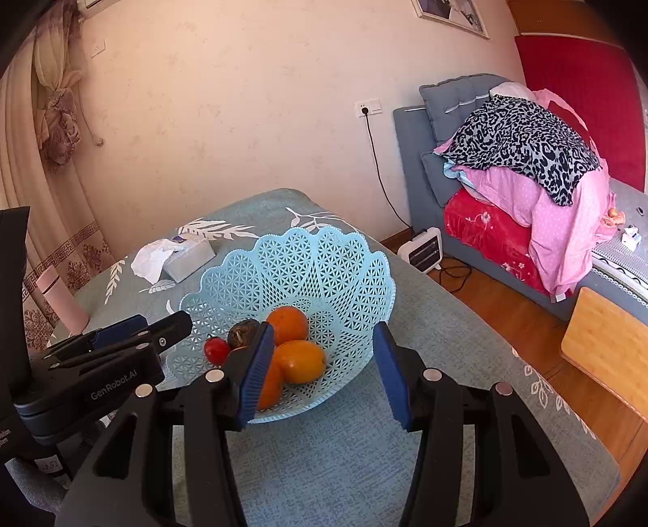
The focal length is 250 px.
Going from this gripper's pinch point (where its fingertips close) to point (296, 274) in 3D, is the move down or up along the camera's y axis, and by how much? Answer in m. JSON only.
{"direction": "up", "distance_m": 0.027}

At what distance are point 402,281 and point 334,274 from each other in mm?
74

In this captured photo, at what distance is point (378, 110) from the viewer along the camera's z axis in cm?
121.4

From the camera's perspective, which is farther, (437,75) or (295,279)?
(437,75)

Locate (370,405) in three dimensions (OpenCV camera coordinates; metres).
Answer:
(0.036, 0.102, 0.160)

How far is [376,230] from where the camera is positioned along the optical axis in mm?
1543

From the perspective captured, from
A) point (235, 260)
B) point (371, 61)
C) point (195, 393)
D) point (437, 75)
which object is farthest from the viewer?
point (437, 75)

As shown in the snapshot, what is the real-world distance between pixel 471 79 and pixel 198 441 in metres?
1.984

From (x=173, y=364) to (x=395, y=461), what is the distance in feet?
0.625

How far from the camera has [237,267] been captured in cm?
28.8

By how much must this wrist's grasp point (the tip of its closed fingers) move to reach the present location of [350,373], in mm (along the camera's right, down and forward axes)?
(16, 27, 7)

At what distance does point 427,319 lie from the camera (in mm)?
205

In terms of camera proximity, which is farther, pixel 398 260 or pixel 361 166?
pixel 361 166

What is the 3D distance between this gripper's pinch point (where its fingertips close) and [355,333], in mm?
89

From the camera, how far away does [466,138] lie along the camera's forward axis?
1065mm

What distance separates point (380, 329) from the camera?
0.111 m

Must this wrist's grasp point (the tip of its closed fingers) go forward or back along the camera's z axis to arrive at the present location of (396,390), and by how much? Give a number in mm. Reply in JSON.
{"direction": "back", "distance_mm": 52}

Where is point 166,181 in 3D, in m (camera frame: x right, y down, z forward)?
(-0.718, -0.395, 0.948)

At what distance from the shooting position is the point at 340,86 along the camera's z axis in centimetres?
108.1

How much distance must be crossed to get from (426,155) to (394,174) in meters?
0.262

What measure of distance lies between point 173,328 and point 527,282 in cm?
128.8

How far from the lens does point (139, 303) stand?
362mm

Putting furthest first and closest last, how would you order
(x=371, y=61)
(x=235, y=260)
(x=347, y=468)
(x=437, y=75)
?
(x=437, y=75)
(x=371, y=61)
(x=235, y=260)
(x=347, y=468)

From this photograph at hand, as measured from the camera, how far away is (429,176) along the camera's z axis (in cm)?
125.4

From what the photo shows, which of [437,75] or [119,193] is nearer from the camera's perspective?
[119,193]

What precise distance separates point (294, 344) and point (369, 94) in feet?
4.750

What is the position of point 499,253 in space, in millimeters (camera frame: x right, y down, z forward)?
(869, -60, 992)
